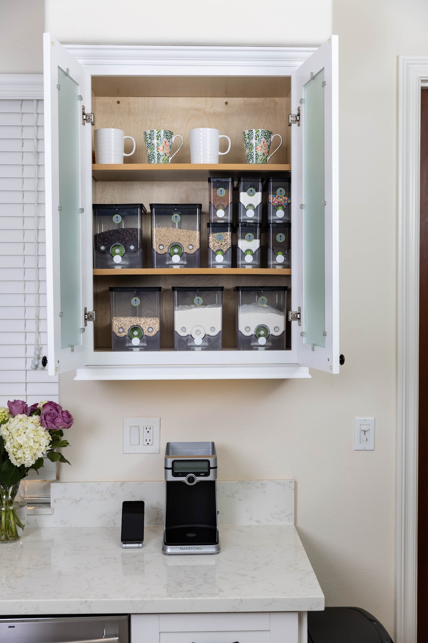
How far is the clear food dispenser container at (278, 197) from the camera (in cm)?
149.6
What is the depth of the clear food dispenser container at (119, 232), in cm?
148.0
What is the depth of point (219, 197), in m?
1.512
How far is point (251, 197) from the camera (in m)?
1.510
